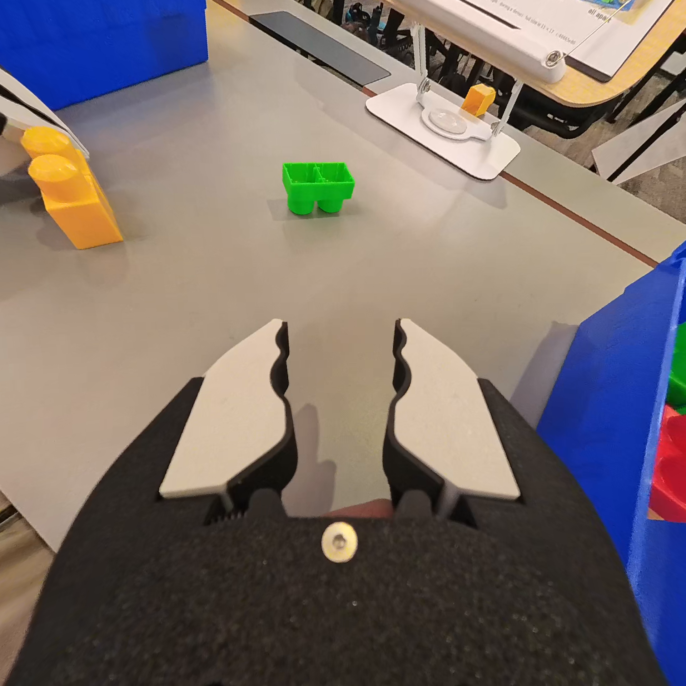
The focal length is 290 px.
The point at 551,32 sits 281 millimeters from the camera.
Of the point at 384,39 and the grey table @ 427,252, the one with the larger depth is the point at 384,39.
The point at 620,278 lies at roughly 358 millimeters from the camera.
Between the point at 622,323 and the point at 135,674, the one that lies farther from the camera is the point at 622,323.
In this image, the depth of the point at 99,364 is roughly 193 millimeters.
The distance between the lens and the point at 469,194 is 381 millimeters.
